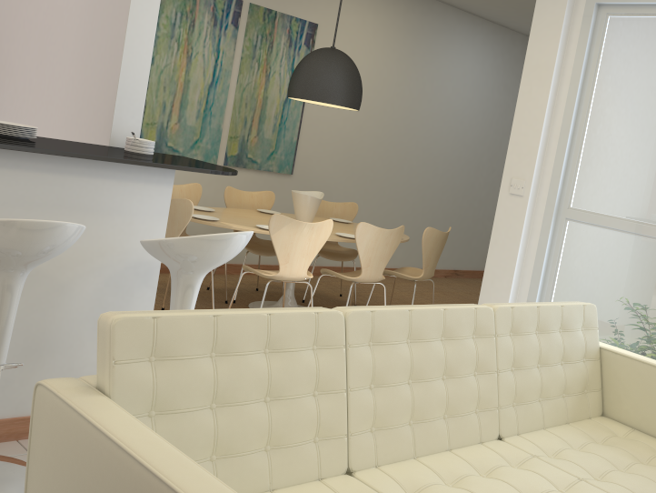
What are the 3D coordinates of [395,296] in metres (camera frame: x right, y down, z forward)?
(0.69, 0.50, 8.17)

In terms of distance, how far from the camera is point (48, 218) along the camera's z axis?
332 centimetres

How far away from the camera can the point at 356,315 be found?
2557 mm

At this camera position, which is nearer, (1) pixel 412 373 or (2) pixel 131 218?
(1) pixel 412 373

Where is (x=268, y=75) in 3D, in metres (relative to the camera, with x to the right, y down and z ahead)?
(-0.56, -1.61, 7.62)

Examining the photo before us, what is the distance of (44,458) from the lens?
1980 millimetres

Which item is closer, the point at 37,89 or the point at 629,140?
the point at 37,89

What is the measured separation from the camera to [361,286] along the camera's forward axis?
8357 mm

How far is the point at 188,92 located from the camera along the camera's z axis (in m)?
7.11

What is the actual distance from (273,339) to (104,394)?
20.2 inches

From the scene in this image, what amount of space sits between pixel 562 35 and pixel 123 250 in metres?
3.38

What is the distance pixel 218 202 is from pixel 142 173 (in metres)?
4.05

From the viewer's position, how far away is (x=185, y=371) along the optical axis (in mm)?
2129

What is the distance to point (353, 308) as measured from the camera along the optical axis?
2.57 metres

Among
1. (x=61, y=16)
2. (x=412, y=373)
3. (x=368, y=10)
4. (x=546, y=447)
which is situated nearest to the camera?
(x=412, y=373)

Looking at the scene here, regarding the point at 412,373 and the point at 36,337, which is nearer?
the point at 412,373

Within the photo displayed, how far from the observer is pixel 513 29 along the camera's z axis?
9.88 meters

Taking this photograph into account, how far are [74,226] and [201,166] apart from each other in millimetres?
1072

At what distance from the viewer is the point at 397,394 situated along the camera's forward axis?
8.71ft

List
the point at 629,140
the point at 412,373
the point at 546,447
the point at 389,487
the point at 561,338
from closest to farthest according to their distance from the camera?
1. the point at 389,487
2. the point at 412,373
3. the point at 546,447
4. the point at 561,338
5. the point at 629,140

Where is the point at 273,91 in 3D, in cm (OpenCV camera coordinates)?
(-51, -148, 769)

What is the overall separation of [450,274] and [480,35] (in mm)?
2959

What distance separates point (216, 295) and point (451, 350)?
419 cm
